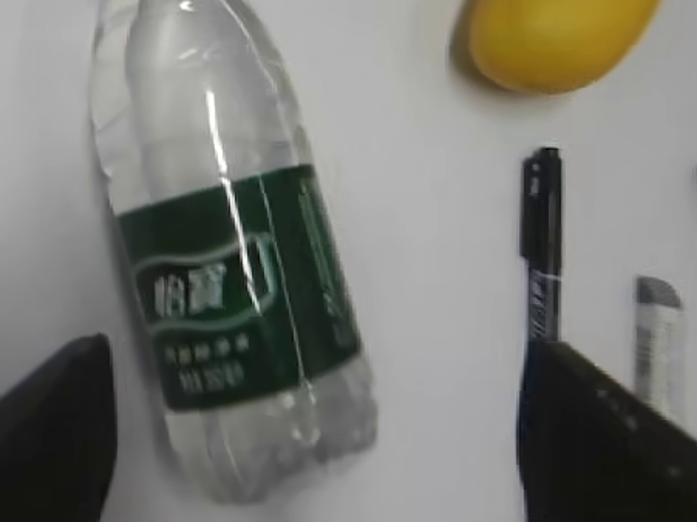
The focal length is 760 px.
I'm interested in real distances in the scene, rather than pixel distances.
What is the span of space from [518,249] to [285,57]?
11.4 cm

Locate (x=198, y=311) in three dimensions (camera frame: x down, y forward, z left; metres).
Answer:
(0.013, 0.193, 0.038)

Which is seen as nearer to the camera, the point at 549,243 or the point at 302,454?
the point at 302,454

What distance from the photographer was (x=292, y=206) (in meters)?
0.200

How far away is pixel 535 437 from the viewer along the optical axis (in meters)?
0.117

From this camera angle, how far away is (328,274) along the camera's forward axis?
0.678 feet

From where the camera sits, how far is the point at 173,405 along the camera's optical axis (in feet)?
0.667

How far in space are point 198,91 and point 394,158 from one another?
0.313 ft

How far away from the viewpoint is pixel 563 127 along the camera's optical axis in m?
0.305

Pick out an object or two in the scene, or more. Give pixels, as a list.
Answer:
- water bottle [223, 220]

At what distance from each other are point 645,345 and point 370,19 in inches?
6.52

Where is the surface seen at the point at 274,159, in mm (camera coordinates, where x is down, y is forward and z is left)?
(-27, 199, 20)

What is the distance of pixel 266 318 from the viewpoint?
0.193 m

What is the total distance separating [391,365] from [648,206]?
0.134 meters

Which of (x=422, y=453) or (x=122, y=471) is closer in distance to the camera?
(x=122, y=471)

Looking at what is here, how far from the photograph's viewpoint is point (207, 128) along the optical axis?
19.4 cm

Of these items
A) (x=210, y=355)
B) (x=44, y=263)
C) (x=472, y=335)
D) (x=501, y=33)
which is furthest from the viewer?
(x=472, y=335)

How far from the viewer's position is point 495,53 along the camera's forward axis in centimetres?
26.1
